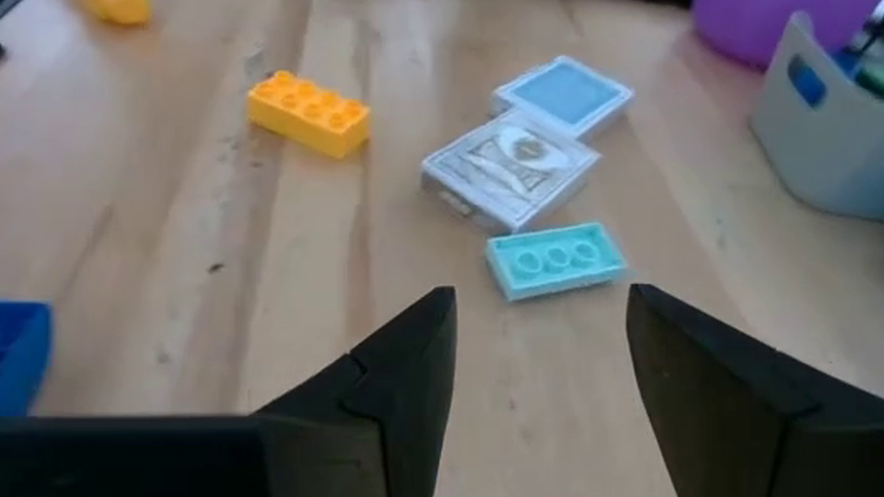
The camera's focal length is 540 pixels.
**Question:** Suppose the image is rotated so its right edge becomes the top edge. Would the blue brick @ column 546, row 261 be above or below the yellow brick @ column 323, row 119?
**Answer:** above

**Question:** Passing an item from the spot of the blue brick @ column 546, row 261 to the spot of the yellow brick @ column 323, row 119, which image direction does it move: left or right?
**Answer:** left

